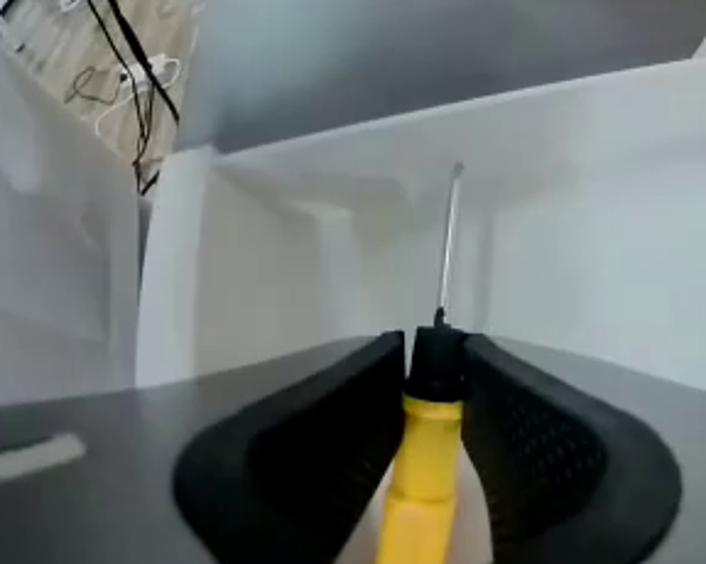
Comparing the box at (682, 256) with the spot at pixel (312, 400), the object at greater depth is the box at (682, 256).
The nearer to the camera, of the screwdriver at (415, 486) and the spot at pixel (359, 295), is the screwdriver at (415, 486).
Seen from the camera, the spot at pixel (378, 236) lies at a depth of 14.5 centimeters.
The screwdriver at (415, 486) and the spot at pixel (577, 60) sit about 21.4 centimeters from each other.
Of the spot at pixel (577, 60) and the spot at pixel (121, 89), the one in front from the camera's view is the spot at pixel (577, 60).
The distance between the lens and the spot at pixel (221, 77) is 20.7 centimeters.
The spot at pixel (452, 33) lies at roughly 17.5 centimeters from the camera.
